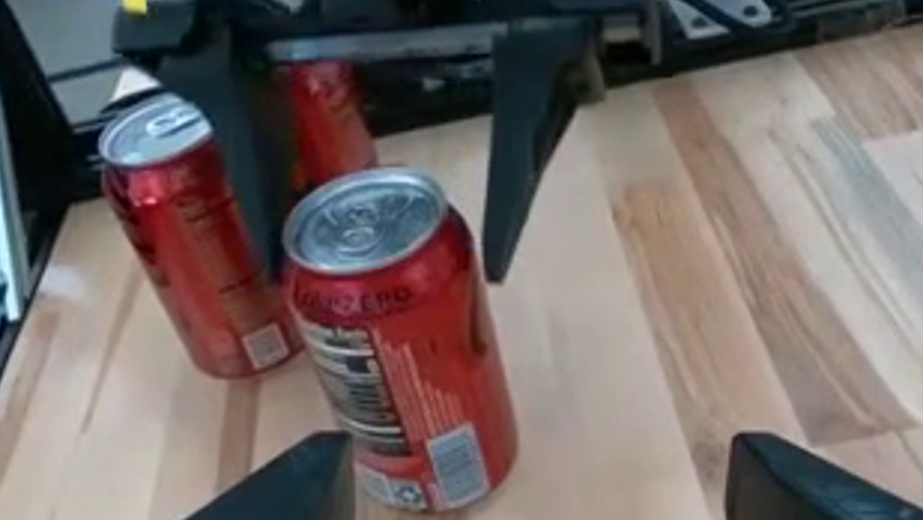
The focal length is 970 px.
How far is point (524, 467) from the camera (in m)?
0.382
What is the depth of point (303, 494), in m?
0.087
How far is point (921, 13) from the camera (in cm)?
56.8
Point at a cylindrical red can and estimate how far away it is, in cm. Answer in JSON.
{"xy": [165, 174], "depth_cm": 37.9}
